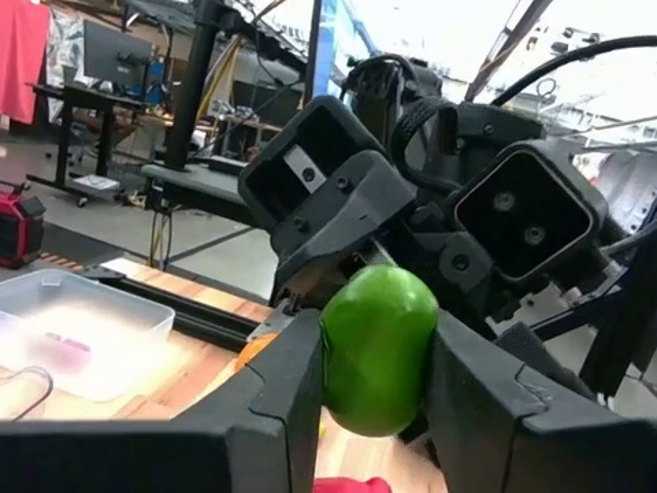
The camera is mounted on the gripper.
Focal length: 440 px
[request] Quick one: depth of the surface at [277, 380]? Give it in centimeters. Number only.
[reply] 6.9
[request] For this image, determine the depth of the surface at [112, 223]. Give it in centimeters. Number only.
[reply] 348.7
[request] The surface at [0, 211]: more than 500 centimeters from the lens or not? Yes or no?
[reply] No
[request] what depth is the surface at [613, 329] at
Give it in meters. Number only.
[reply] 0.514
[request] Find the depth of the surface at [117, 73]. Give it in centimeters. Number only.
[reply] 368.7
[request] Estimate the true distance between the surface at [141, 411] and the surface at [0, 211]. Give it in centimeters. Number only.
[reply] 247.7
